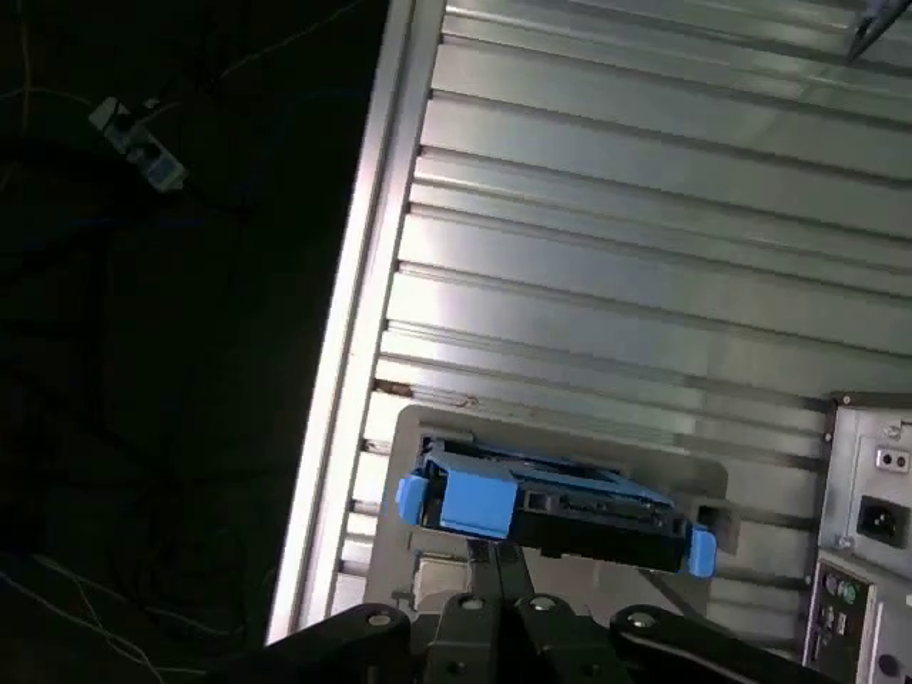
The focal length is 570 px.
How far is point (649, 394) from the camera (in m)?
0.373
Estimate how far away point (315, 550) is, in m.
0.366
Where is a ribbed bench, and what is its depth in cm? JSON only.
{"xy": [641, 214], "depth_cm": 37.9}
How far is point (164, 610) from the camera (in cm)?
117.5
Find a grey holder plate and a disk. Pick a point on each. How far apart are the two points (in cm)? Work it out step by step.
Grey holder plate: at (570, 432), depth ≈ 37.1 cm
Disk: at (570, 502), depth ≈ 21.4 cm
Gap in the image plane ≈ 3.2 cm
Depth gap = 37.1 - 21.4 = 15.7 cm
Straight-line distance = √(gap in the image plane² + depth gap²) = √(3.2² + 15.7²) = 16.0 cm
